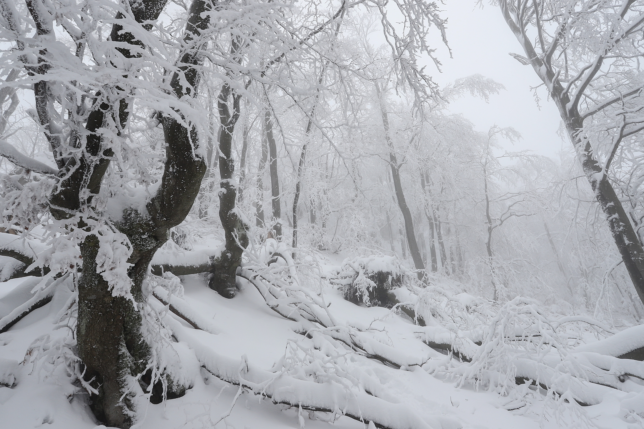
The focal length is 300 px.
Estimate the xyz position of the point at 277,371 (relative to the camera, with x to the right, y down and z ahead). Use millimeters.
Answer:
(-400, 1415, 2806)

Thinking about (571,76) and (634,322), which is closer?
(571,76)

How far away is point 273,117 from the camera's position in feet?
11.1

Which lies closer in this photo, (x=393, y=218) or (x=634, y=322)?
(x=634, y=322)

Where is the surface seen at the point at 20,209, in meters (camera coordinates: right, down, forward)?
(-1.56, -0.03, 1.63)

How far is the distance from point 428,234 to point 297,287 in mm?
14825

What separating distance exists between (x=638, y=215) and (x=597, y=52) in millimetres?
3272

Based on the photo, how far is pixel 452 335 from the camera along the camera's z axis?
513 centimetres

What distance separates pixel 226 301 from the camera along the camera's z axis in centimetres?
452

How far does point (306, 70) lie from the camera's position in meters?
3.49

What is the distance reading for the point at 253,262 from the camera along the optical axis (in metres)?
4.98

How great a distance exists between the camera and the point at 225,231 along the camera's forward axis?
4414 millimetres

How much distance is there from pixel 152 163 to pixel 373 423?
2712 millimetres

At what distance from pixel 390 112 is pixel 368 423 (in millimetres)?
11894

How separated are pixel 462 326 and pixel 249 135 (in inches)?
322

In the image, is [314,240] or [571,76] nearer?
[571,76]

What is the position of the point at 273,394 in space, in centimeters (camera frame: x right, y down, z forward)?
(-41, 153, 266)

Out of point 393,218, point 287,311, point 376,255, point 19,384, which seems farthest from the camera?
point 393,218

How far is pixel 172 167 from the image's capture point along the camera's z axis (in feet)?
6.78

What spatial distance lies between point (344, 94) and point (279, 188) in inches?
342

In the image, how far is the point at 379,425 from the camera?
2.67 metres

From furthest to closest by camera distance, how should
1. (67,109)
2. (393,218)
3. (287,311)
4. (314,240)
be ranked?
(393,218) > (314,240) > (287,311) > (67,109)

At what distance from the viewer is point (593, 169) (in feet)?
18.1
